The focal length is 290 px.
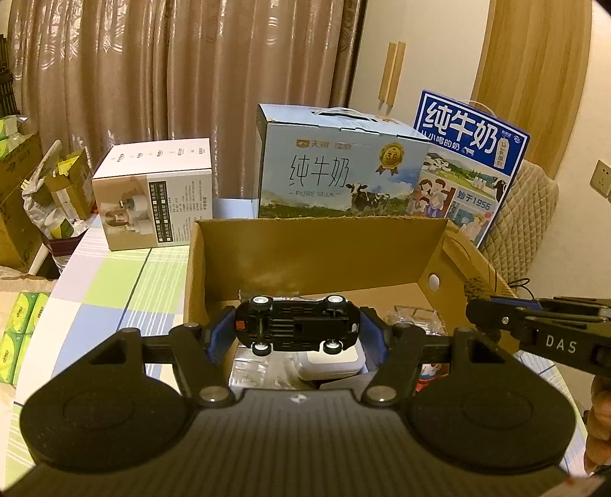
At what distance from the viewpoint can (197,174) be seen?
365mm

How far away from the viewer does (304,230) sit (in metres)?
0.316

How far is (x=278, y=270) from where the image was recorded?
34.6cm

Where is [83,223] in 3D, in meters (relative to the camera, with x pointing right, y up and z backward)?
(-0.715, 0.063, -0.748)

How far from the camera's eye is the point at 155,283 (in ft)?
1.194

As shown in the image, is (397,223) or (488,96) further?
(488,96)

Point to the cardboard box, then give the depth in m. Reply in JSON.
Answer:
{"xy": [321, 249], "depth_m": 0.339}

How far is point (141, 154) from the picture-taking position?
1.253 feet

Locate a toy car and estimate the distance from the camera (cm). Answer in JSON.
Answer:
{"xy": [297, 327], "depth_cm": 13.9}

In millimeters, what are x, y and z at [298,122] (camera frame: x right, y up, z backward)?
(0, 160, -359)

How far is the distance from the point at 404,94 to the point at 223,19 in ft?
2.692

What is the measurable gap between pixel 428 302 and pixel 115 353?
42.7 centimetres

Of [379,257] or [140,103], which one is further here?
[140,103]

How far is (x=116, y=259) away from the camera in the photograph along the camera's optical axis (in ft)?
1.256

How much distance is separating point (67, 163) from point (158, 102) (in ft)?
1.732

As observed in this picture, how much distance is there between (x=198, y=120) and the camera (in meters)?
1.193

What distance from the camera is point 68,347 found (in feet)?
0.823

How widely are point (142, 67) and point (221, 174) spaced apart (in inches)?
26.94

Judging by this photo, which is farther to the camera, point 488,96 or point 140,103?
point 140,103
